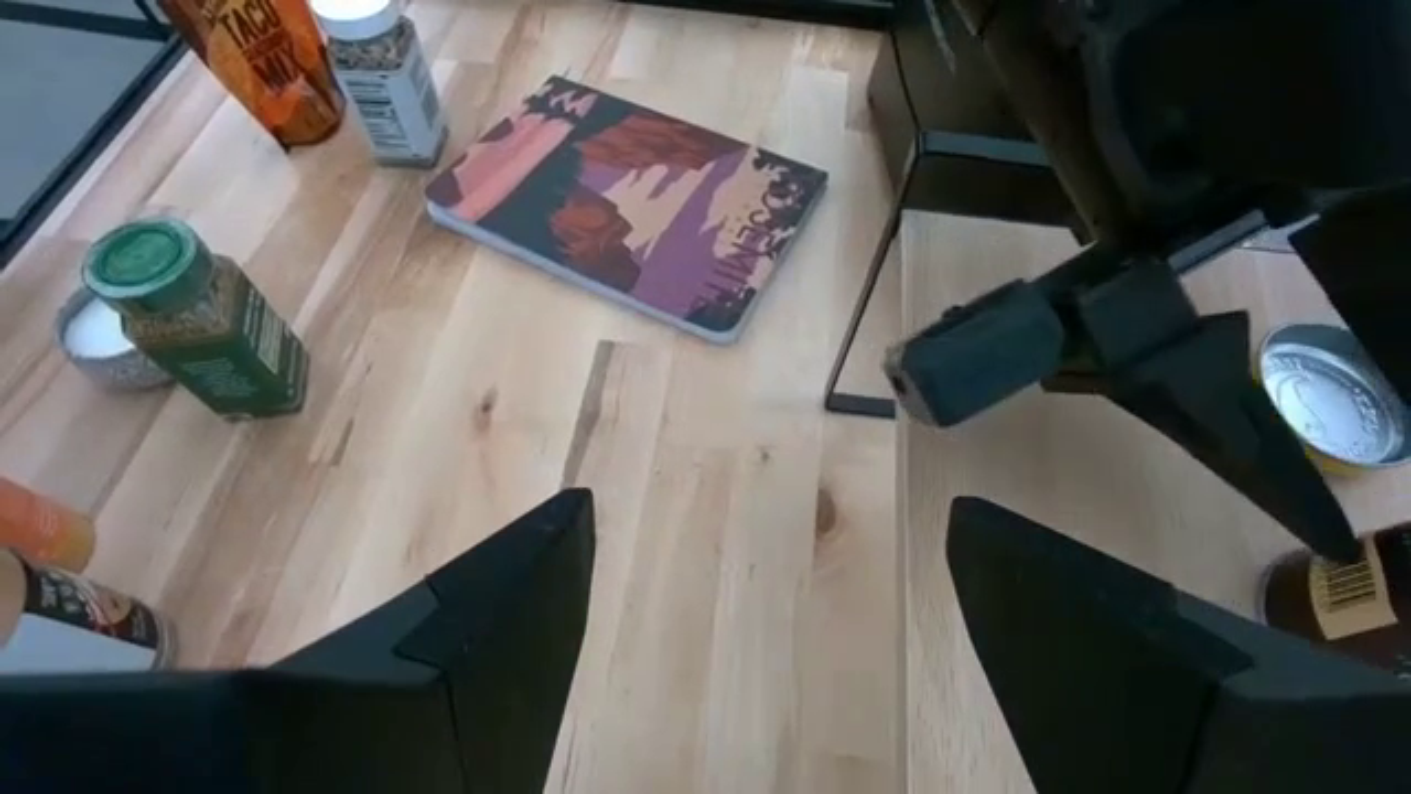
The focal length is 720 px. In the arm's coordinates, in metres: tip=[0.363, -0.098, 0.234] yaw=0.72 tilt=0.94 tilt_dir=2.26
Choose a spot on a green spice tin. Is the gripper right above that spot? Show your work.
Green spice tin: at (203, 323)
Where the gripper would land: (710, 743)
Error right in the picture ≈ -0.229 m
Error up in the picture ≈ 0.157 m
Picture right, in the arm's axes = (cos(yaw), sin(yaw)) = (cos(0.72), sin(0.72)) = (0.752, 0.659)
Picture up, in the arm's axes = (-sin(yaw), cos(yaw)) = (-0.659, 0.752)
Move = error right × picture right + error up × picture up = -0.229 × (0.752, 0.659) + 0.157 × (-0.659, 0.752) = (-0.276, -0.033) m
New position = tip + move = (0.363, -0.098) + (-0.276, -0.033) = (0.087, -0.131) m
Distance to move = √((-0.276)² + (-0.033)²) = 0.278 m
Lined up (within 0.02 m)? 0.278 ≥ 0.02, so no
